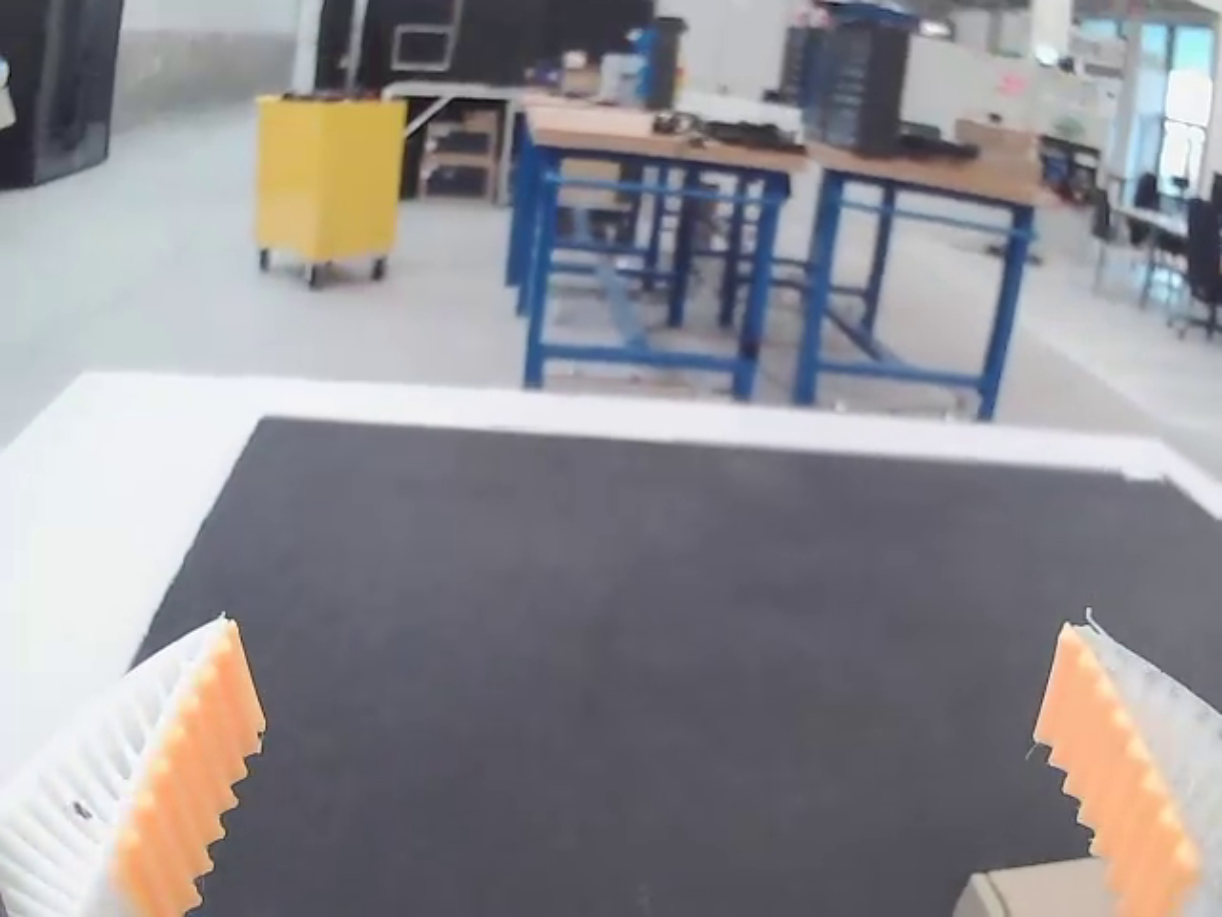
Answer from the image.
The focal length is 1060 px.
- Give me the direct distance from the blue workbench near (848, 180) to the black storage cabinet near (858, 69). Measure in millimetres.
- 370mm
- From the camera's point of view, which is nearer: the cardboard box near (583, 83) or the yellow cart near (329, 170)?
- the yellow cart
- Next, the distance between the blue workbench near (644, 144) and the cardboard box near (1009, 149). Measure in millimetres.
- 1348mm
